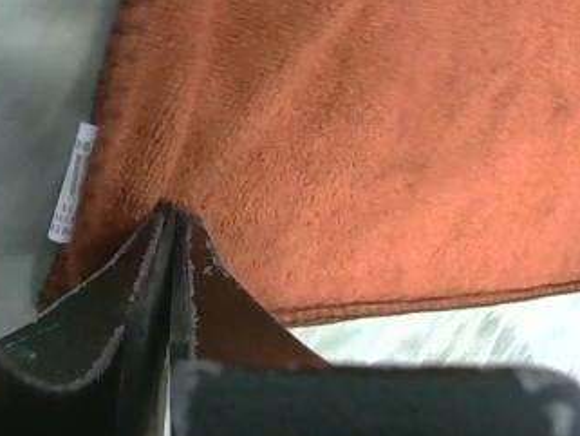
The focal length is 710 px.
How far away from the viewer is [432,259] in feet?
0.735

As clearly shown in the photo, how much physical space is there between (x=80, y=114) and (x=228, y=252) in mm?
53

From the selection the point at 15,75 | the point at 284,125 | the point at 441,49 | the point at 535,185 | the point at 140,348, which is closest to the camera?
the point at 140,348

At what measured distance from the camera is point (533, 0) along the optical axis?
0.617 feet

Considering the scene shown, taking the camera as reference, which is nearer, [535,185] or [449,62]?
[449,62]

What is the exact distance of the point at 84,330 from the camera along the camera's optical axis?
3.29 inches

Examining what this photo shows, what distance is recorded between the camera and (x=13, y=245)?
132 mm

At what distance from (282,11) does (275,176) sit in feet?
0.128

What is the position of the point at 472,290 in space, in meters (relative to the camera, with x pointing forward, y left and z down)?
(0.248, -0.060, 0.023)

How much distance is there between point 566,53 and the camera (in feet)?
0.691

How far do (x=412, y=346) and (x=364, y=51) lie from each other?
0.415ft

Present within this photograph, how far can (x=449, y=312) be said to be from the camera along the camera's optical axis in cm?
25.6

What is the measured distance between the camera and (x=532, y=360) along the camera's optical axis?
1.071 ft

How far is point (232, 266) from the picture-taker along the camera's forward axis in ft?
0.556

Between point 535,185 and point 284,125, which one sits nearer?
point 284,125

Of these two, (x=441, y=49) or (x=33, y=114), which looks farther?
(x=441, y=49)

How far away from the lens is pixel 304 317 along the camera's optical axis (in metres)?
0.198

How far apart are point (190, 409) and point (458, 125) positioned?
0.172 m

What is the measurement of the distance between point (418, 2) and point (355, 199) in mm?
51

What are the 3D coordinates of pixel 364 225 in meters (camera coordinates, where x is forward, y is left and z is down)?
(0.192, -0.019, 0.002)

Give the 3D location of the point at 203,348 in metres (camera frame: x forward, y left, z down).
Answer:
(0.080, 0.010, 0.014)

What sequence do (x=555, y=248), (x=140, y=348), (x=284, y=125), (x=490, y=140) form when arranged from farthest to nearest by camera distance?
(x=555, y=248) > (x=490, y=140) > (x=284, y=125) > (x=140, y=348)

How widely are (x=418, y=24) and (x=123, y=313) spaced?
0.349ft
